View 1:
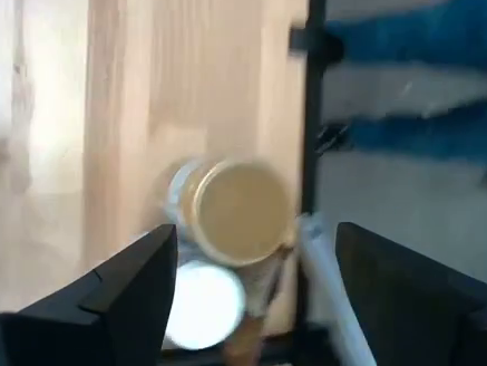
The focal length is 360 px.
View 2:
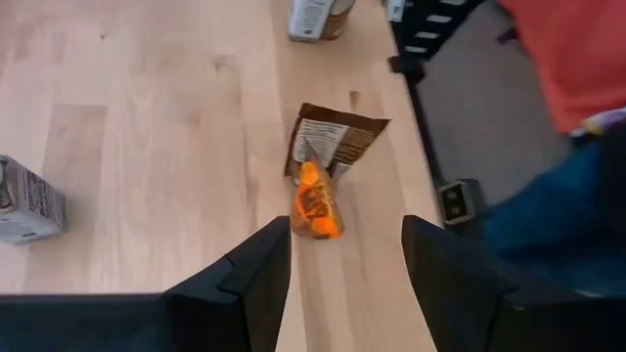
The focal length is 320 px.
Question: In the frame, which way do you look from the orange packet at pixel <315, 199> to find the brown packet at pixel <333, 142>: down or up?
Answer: up

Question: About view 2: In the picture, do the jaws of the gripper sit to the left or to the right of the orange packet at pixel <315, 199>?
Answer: right

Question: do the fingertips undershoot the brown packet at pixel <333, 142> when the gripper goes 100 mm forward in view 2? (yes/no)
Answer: yes

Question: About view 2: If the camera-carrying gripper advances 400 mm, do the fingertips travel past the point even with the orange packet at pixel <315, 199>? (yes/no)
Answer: yes

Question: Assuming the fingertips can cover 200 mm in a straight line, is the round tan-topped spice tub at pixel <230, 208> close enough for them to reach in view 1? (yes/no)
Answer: yes

